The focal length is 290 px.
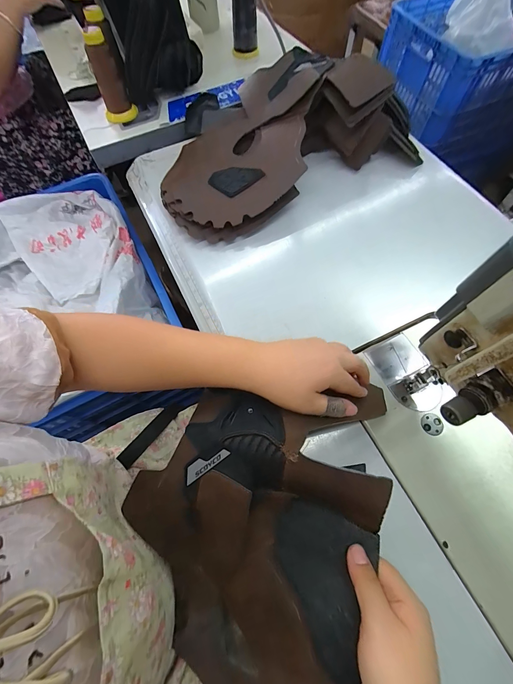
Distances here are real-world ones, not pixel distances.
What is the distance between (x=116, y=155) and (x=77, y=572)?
623 millimetres

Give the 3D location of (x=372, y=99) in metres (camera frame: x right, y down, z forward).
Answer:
(0.174, -0.365, 0.451)

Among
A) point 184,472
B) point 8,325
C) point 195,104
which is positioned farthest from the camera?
point 195,104

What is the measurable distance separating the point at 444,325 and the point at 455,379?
0.174 feet

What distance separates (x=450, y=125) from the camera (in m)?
1.00

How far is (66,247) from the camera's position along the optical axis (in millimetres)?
663

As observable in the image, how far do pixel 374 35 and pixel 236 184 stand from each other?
1617 millimetres

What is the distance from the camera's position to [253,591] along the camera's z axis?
282 millimetres

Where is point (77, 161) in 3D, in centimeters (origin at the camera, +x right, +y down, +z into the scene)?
(-51.4, -51.3, 84.2)

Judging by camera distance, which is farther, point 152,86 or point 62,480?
point 152,86

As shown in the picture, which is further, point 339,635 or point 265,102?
point 265,102

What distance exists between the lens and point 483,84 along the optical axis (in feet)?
2.94

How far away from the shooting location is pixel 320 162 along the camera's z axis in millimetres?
535

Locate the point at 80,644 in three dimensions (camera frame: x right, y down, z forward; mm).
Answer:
(-115, 198, 187)

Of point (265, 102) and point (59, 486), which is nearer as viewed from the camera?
point (59, 486)

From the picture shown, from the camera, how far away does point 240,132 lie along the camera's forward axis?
49.8cm

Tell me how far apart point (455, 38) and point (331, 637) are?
1461mm

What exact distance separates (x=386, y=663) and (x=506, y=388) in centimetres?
21.3

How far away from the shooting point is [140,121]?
56.1 centimetres

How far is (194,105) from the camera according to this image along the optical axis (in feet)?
1.85

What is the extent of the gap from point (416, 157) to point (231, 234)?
354 millimetres

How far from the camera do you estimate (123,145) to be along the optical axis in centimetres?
53.8

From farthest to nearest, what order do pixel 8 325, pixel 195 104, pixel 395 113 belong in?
pixel 195 104, pixel 395 113, pixel 8 325
